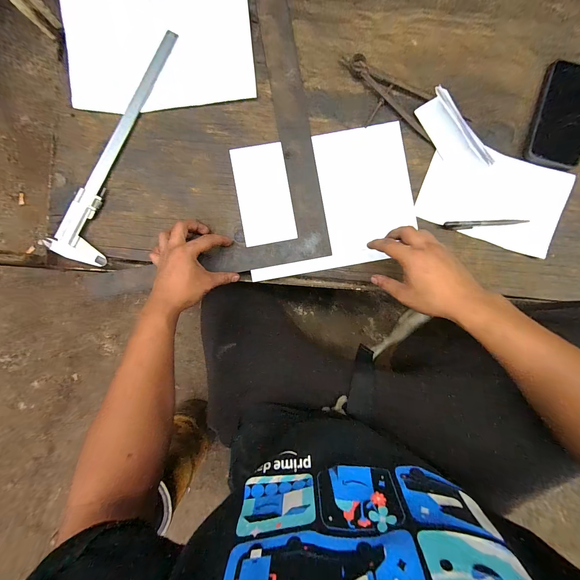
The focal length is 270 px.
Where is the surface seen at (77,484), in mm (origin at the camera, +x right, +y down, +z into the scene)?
(-212, 194, 267)

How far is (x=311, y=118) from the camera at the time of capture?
1.428 ft

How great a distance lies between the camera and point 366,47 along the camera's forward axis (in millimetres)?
438

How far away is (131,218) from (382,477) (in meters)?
0.49

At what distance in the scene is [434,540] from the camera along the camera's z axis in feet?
0.61

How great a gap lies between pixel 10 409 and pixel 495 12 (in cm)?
178.2

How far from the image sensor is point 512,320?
0.28 m

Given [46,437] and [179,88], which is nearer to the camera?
[179,88]

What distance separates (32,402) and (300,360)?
0.79 meters

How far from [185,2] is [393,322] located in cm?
77.6

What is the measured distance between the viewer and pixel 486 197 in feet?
1.39

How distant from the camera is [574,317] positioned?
332 mm

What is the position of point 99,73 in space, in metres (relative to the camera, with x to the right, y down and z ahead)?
(-0.308, -0.351, 0.432)

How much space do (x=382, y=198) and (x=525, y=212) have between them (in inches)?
8.73

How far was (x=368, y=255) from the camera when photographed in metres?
0.43

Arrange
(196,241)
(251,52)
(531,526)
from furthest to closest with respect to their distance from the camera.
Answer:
(531,526) → (251,52) → (196,241)

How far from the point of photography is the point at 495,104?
429 mm

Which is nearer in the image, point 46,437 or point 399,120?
point 399,120

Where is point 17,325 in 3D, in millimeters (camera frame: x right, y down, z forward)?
(-796, 102, 781)

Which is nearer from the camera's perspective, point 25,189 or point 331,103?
point 331,103

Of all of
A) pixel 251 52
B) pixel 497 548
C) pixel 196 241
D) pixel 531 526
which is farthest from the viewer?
pixel 531 526

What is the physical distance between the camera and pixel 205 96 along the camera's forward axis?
433 mm

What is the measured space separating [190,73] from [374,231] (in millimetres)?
392
